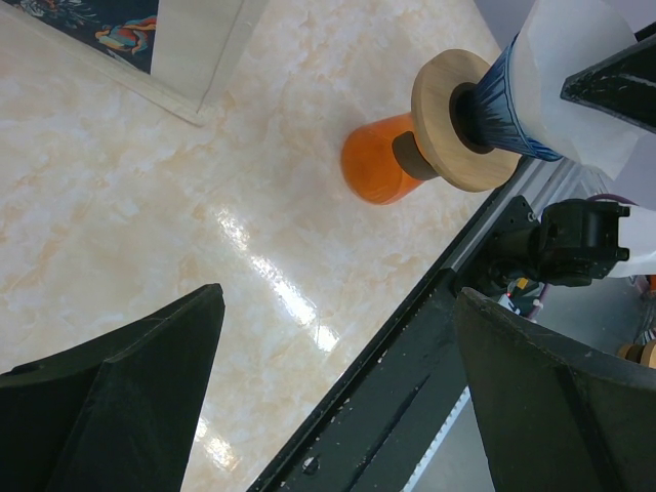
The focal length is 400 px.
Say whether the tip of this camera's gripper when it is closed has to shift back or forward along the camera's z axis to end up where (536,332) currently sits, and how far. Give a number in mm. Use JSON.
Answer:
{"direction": "back", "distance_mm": 51}

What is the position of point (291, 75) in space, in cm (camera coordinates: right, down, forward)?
(-4.3, -17.6, 41.1)

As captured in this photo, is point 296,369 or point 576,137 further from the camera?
point 296,369

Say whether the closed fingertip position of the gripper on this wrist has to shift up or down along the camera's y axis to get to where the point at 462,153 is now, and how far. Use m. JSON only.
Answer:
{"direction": "up", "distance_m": 0.093}

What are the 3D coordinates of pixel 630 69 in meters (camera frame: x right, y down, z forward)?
(0.172, -0.103, 0.229)

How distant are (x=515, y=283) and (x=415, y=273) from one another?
0.174 metres

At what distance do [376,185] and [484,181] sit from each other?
11.4 cm

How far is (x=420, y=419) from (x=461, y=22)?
529 millimetres

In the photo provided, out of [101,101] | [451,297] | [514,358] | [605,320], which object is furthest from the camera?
[605,320]

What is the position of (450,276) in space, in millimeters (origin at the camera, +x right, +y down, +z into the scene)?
(142, 36, 486)

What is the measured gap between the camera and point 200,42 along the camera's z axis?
27.1 centimetres

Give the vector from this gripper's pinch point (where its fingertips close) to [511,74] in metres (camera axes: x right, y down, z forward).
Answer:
(0.111, -0.127, 0.099)

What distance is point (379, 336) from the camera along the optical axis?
43.1 centimetres

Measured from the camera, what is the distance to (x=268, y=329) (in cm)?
36.7

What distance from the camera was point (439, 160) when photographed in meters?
0.305

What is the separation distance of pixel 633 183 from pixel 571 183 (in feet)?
0.420

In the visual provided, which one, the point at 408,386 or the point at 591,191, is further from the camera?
the point at 591,191

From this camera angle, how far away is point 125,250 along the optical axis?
0.316m

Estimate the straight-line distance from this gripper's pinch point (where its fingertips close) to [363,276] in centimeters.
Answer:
28.0

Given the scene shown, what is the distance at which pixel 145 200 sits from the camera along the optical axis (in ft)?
1.072

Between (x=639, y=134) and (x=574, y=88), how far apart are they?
2.58 inches

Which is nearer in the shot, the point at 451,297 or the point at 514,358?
the point at 514,358

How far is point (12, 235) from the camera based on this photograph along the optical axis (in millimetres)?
280

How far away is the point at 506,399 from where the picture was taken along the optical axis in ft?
0.335

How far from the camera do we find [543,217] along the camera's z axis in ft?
1.441

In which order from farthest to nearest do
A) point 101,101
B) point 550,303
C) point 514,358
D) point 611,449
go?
point 550,303, point 101,101, point 514,358, point 611,449

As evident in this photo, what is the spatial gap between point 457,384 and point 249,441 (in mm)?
251
